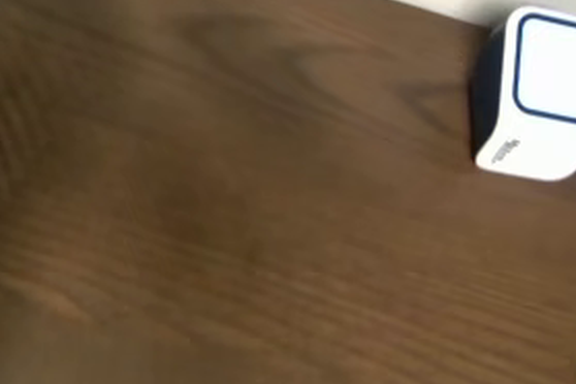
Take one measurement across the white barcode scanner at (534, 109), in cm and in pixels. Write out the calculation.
True span ≈ 13.8 cm
Edge pixels: (532, 175), (539, 8)
Apparent span = √((539 − 532)² + (175 − 8)²) = 167 px
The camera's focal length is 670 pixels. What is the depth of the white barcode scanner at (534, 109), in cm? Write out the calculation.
Distance = focal length × true span ÷ apparent span = 670 × 13.8 ÷ 167 = 55.4 cm
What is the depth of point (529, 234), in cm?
54.8
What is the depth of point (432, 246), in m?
0.524
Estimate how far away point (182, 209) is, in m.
0.498
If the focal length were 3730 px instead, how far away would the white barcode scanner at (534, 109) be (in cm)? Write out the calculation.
Distance = focal length × true span ÷ apparent span = 3730 × 13.8 ÷ 167 = 308.2 cm
